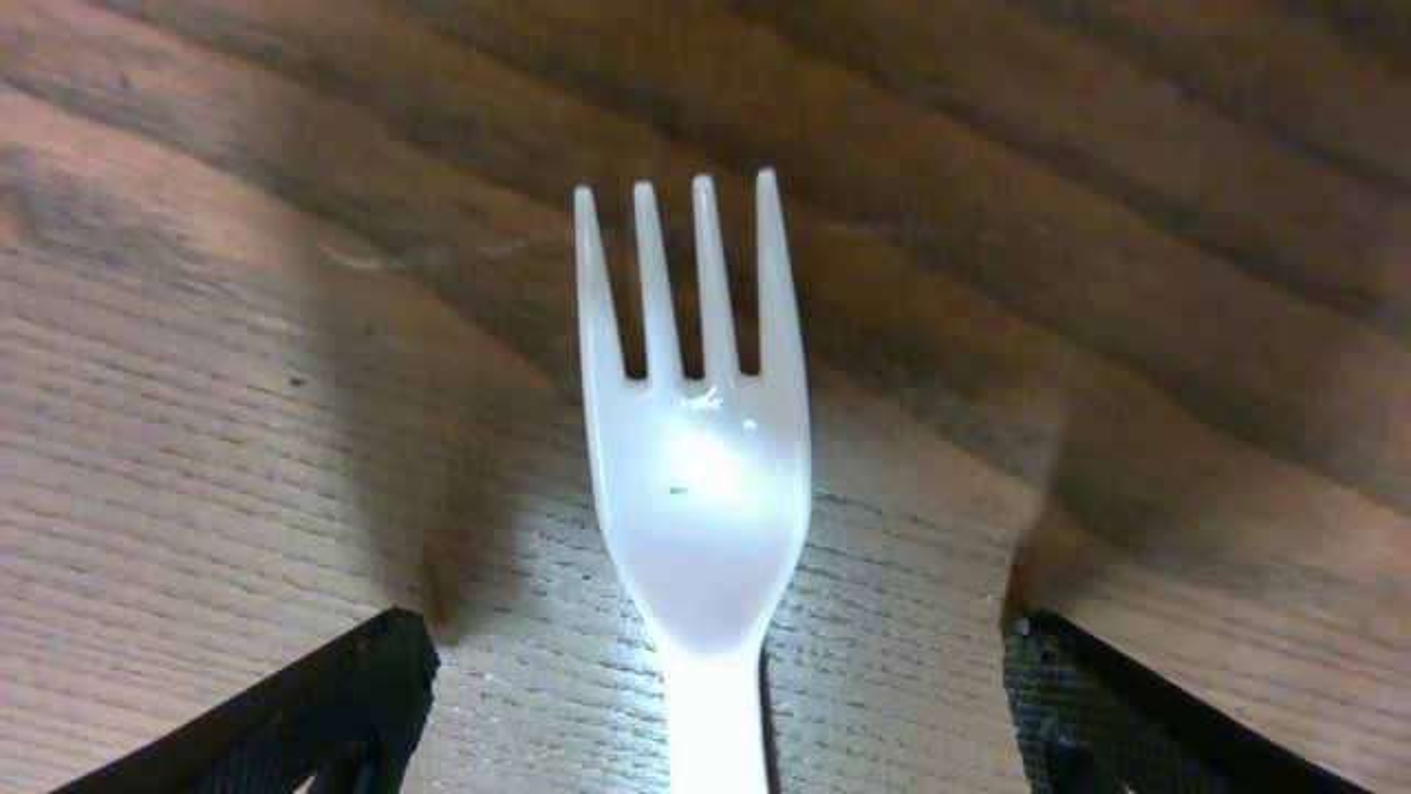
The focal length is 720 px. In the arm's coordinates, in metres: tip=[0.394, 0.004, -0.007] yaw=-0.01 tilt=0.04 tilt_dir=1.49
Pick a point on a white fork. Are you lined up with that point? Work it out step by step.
White fork: pixel (697, 442)
Where the gripper would land: (704, 651)
Error right in the image: about 0.000 m
Error up in the image: about 0.032 m
Image right, in the arm's axes = (cos(yaw), sin(yaw)) = (cos(-0.01), sin(-0.01)) = (1.000, -0.010)
Image up, in the arm's axes = (-sin(yaw), cos(yaw)) = (0.010, 1.000)
Move = error right * image right + error up * image up = 0.000 * (1.000, -0.010) + 0.032 * (0.010, 1.000) = (0.000, 0.032) m
New position = tip + move = (0.394, 0.004) + (0.000, 0.032) = (0.394, 0.036) m
Length of the move = sqrt(0.000^2 + 0.032^2) = 0.032 m
Lined up (within 0.02 m)? 0.032 >= 0.02, so no
